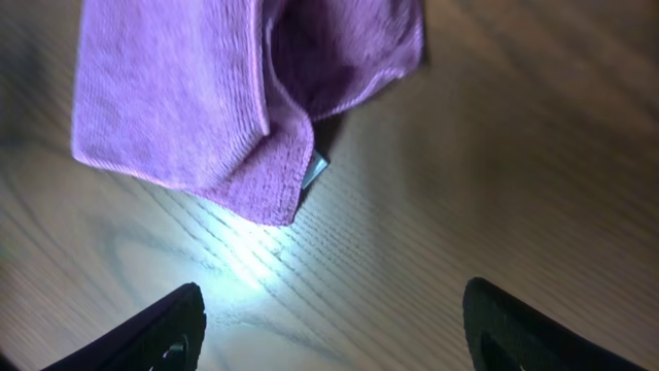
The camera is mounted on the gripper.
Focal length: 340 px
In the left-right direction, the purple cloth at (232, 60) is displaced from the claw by 4.2cm left.
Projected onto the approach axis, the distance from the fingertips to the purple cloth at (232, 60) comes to 8.4cm.
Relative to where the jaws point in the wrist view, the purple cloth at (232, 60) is 6.0cm up.
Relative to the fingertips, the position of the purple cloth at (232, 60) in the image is higher.
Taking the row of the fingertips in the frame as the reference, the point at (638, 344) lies below it.
